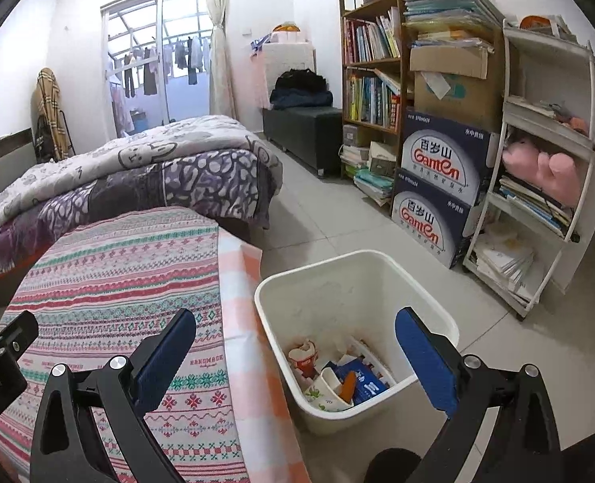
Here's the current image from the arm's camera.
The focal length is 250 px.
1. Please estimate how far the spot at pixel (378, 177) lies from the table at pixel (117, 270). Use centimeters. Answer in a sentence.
The 3D distance between the spot at pixel (378, 177) and the table at pixel (117, 270) comes to 102.4 cm.
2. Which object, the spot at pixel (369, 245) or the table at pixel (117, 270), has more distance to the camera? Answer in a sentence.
Given the spot at pixel (369, 245) and the table at pixel (117, 270), the farther one from the lens is the spot at pixel (369, 245).
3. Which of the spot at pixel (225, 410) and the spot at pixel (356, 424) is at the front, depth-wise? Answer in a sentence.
Out of the spot at pixel (225, 410) and the spot at pixel (356, 424), closest to the camera is the spot at pixel (225, 410).
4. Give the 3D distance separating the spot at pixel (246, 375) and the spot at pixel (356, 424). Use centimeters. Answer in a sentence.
The straight-line distance between the spot at pixel (246, 375) and the spot at pixel (356, 424) is 31.7 cm.
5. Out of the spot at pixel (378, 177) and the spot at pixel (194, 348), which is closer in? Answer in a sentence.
Of the spot at pixel (378, 177) and the spot at pixel (194, 348), nearest the camera position is the spot at pixel (194, 348).
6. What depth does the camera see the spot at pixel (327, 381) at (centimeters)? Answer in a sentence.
The distance between the camera and the spot at pixel (327, 381) comes out to 38.0 cm.
